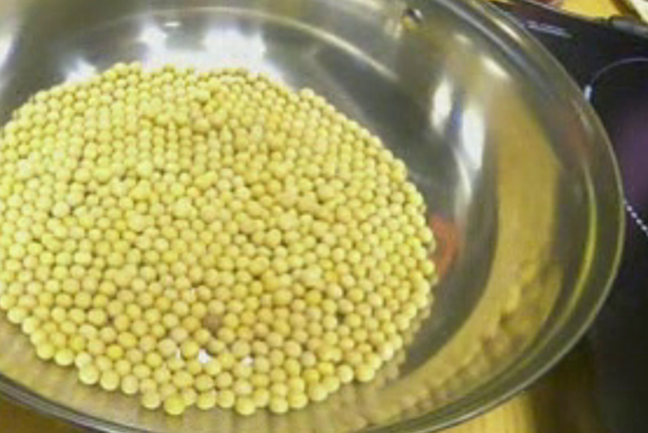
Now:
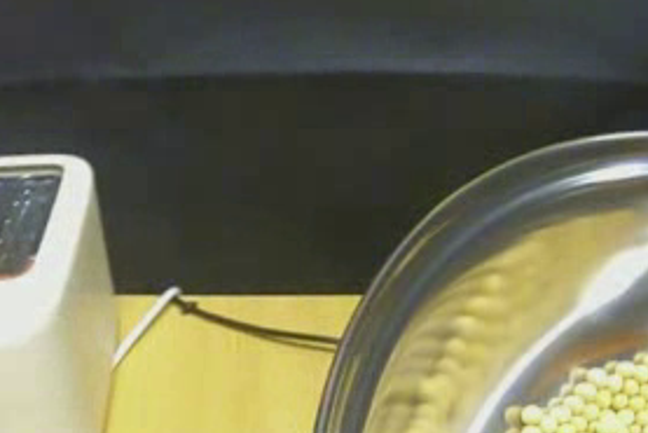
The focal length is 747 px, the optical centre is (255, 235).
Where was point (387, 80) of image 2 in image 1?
out of view
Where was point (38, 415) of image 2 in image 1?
out of view
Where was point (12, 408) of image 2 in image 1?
out of view
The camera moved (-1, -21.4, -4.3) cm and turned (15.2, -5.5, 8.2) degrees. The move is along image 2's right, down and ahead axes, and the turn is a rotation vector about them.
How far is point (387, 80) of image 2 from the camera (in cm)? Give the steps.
In image 1: out of view, so can't triangulate
Estimated depth ≈ 67.1 cm
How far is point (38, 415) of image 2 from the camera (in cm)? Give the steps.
In image 1: out of view, so can't triangulate
Estimated depth ≈ 41.9 cm
